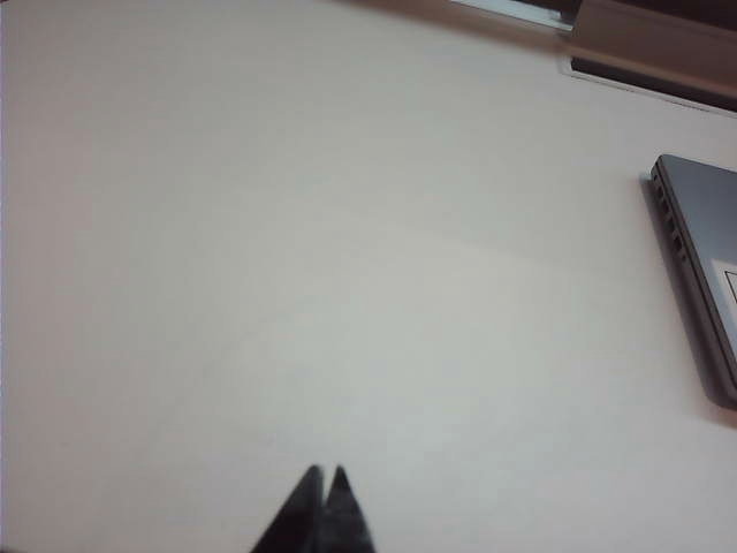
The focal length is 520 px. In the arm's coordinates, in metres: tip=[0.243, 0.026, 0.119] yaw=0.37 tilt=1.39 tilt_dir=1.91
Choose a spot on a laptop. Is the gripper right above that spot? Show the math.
Laptop: at (694, 192)
Where the gripper would land: below the image
Gap right in the image ~ 0.242 m
Gap up in the image ~ 0.279 m
Image right, in the arm's axes = (cos(yaw), sin(yaw)) = (cos(0.37), sin(0.37)) = (0.932, 0.362)
Image up, in the arm's axes = (-sin(yaw), cos(yaw)) = (-0.362, 0.932)
Move = gap right * image right + gap up * image up = 0.242 * (0.932, 0.362) + 0.279 * (-0.362, 0.932) = (0.125, 0.348) m
Goal = tip + move = (0.243, 0.026) + (0.125, 0.348) = (0.368, 0.374) m
Distance to move = sqrt(0.125**2 + 0.348**2) = 0.370 m
Lined up (within 0.02 m)? 0.370 >= 0.02, so no
